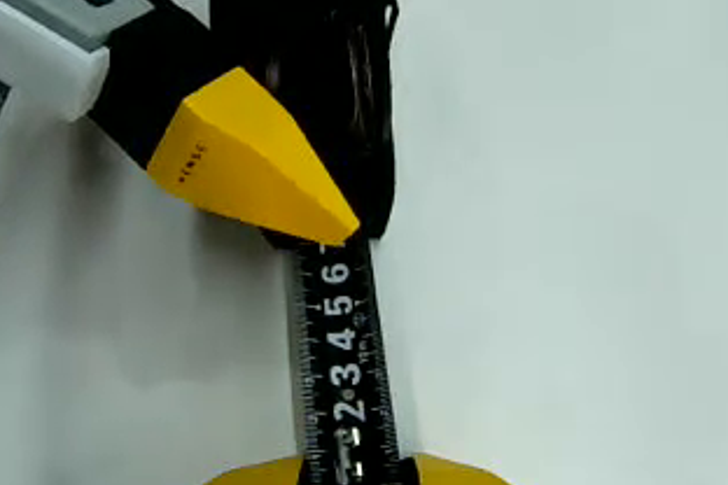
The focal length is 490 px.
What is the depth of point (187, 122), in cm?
9.8
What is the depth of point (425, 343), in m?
0.14
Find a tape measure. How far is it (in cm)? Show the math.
Location: (348, 446)
Edges: (296, 372), (384, 361)
Size in pixels = √((384 - 296)² + (372 - 361)²) = 89 px
Real size ≈ 2.1 cm
Distance = focal length · real size / size in pixels = 490 · 2.1 / 89 = 11.6 cm
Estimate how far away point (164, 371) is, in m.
0.14
